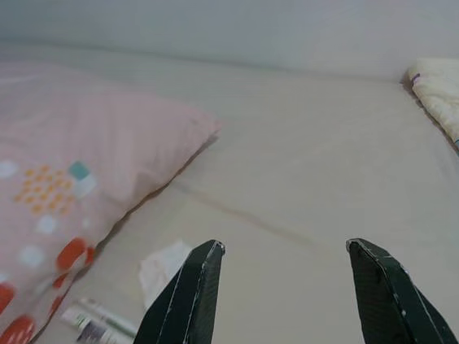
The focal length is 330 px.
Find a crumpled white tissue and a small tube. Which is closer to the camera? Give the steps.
Crumpled white tissue: pixel (162, 263), depth ≈ 44.3 cm
Small tube: pixel (101, 324), depth ≈ 36.8 cm
Compare the depths: 36.8 < 44.3
Answer: small tube
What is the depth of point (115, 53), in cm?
87.7
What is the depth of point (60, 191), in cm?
36.3
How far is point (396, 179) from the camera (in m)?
0.640
